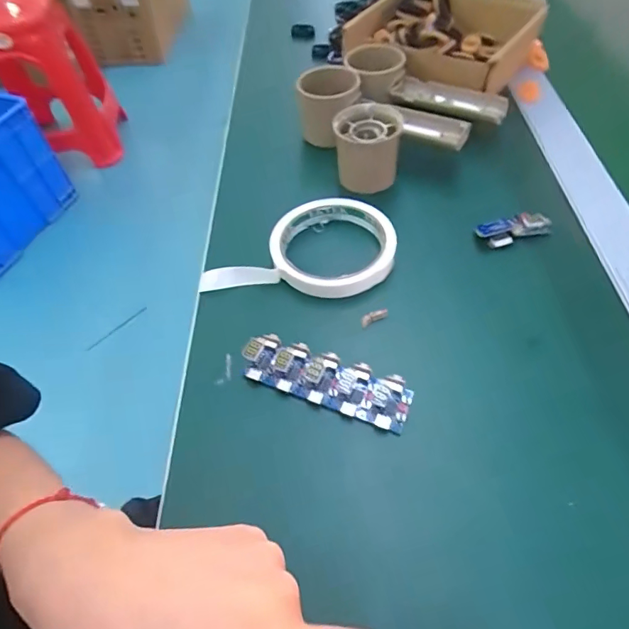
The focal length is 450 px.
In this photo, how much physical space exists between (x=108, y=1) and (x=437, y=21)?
146.1 cm

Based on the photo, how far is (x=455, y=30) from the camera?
1.617ft

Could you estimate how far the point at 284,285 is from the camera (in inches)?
13.72

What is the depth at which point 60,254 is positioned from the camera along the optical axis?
138.2 cm

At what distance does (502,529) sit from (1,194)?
1.424 m

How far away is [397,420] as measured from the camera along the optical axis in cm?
26.8

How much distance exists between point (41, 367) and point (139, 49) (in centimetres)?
124.6

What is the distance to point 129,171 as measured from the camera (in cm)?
157.8

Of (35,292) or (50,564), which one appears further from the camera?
(35,292)

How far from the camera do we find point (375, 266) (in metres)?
0.323

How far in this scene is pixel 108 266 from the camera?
1.507 meters

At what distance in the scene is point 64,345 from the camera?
139.6cm

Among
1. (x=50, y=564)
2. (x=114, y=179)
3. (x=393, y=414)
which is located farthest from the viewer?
(x=114, y=179)

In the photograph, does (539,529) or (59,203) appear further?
(59,203)

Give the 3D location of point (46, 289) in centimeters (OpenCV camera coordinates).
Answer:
(-81.0, -7.6, 135.7)

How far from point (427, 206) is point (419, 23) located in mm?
246

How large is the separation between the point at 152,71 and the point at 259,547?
6.790 feet

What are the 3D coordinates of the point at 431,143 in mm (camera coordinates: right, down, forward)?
(103, -151, 395)

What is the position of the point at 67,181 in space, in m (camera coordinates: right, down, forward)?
(-0.749, -0.403, 1.359)

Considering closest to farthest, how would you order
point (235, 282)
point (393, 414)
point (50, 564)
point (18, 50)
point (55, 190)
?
point (50, 564)
point (393, 414)
point (235, 282)
point (18, 50)
point (55, 190)

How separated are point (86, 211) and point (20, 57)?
44.5 centimetres

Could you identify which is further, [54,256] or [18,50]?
[54,256]

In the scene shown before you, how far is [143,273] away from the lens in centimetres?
160.2
